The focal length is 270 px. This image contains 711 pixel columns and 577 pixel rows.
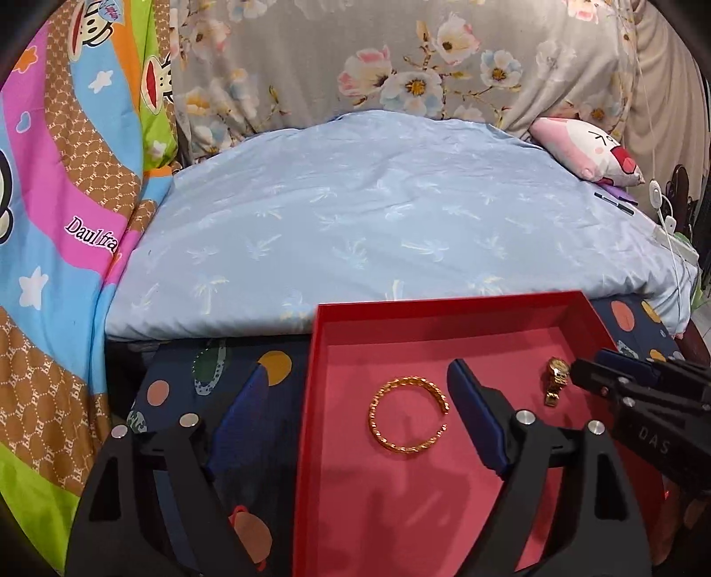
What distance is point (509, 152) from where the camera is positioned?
0.669 metres

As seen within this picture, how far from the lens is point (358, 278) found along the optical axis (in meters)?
0.247

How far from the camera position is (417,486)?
0.456 feet

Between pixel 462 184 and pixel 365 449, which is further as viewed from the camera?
pixel 462 184

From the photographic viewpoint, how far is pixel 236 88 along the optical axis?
0.660 m

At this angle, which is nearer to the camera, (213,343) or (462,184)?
(213,343)

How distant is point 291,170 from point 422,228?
0.341 metres

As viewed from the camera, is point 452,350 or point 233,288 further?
point 233,288

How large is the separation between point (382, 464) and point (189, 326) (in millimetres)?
199

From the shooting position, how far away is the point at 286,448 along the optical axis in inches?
6.55

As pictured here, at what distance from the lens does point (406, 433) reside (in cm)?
16.9

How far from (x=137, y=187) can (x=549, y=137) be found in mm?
1156

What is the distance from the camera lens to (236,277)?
255mm

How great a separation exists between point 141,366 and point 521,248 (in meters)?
0.458

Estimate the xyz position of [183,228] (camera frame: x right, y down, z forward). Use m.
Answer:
(-0.255, -0.089, 0.340)

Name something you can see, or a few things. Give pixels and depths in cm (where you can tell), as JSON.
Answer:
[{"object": "bright cartoon-monkey blanket", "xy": [67, 213]}, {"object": "pale blue quilted duvet", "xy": [377, 213], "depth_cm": 34.0}, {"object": "pinkish-red floor", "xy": [443, 349], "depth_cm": 21.8}, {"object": "open gold chain-link bangle", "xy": [407, 416]}]

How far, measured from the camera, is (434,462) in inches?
5.94

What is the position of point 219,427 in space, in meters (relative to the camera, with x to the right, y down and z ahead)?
(-0.043, 0.044, 0.070)
